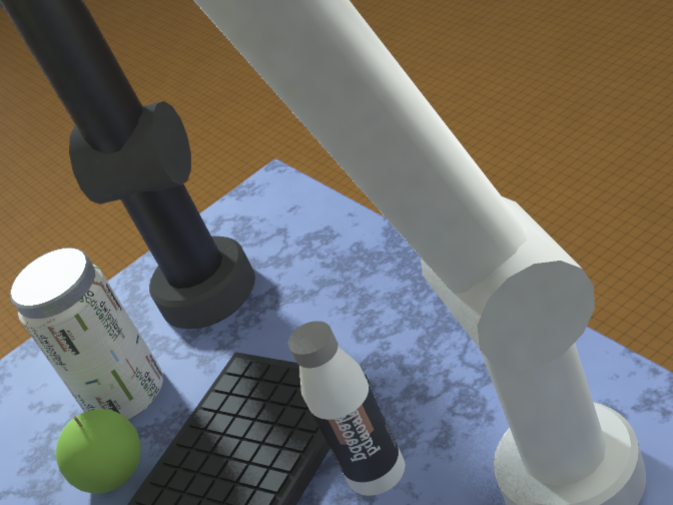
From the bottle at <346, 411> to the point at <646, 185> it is 178.7 cm.
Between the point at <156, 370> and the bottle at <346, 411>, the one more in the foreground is the bottle at <346, 411>.
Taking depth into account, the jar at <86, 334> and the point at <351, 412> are 24.9 cm apart.
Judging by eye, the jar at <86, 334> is 91.5 cm from the camera.
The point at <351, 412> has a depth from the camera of 78.0 cm.
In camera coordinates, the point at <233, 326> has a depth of 102.5 cm.
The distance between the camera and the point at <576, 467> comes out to 72.9 cm.
